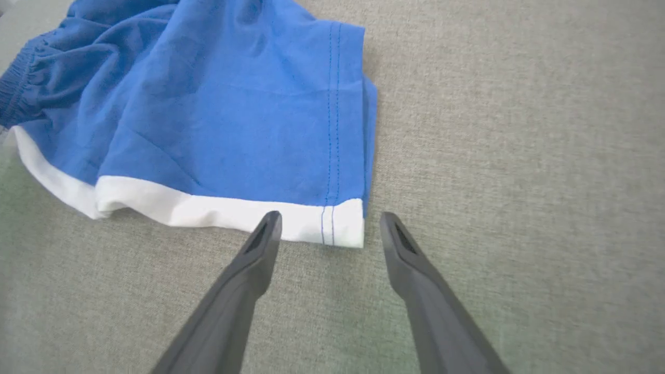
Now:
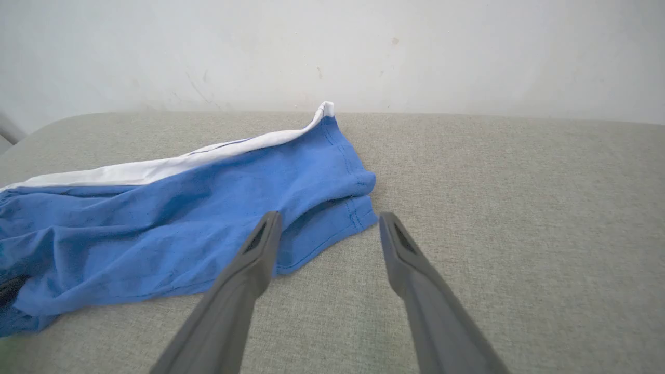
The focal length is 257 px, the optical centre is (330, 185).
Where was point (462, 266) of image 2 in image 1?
[536, 63]
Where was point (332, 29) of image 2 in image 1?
out of view
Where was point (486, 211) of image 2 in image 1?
[564, 19]
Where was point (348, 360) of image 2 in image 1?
[410, 136]
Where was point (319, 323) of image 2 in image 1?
[378, 108]
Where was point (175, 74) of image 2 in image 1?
out of view
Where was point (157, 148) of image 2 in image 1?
out of view
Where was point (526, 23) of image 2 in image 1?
out of view
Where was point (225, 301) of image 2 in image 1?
on the gripper
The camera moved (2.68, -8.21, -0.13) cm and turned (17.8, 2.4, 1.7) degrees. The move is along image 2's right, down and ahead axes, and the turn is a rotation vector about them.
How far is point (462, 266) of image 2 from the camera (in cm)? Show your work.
Same point in image 1: (536, 63)
Lens distortion: too large to triangulate
Estimated depth ≈ 17.2 cm
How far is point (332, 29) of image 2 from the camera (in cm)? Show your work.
Same point in image 1: out of view, so can't triangulate
Estimated depth ≈ 38.5 cm
